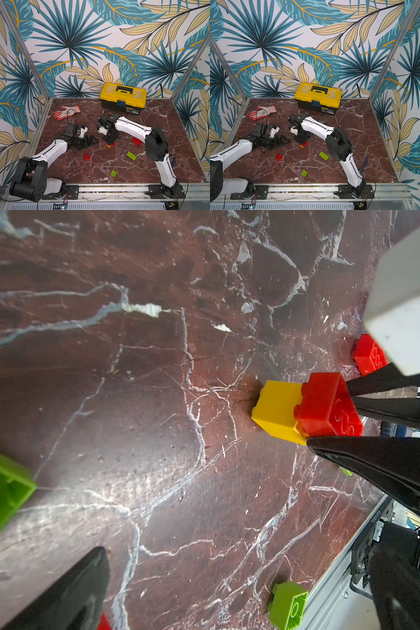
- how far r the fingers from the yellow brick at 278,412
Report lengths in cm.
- 10.6 cm
